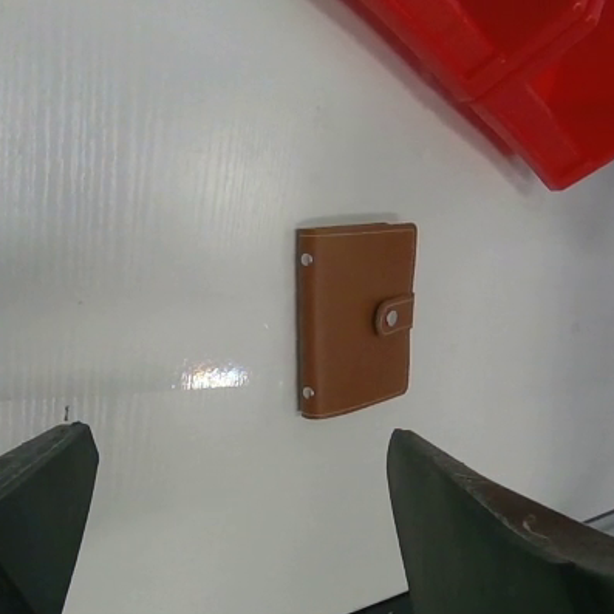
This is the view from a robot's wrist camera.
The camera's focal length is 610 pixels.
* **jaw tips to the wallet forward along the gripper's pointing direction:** 6.2in
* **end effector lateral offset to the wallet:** Right: 2.3in
